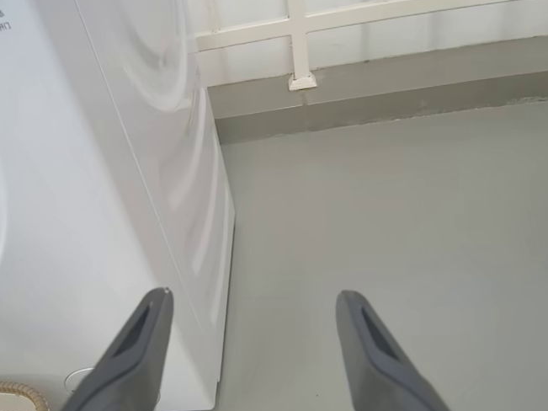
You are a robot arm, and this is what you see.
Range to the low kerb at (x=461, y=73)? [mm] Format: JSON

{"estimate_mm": 1003}

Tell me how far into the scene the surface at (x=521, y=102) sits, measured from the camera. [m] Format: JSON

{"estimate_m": 0.980}

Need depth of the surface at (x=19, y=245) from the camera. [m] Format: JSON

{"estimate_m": 0.310}

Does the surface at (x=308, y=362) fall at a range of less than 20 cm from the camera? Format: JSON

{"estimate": false}

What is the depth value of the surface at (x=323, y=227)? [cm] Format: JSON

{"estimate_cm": 73.6}

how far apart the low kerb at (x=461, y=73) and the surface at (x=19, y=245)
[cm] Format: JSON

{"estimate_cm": 99.1}

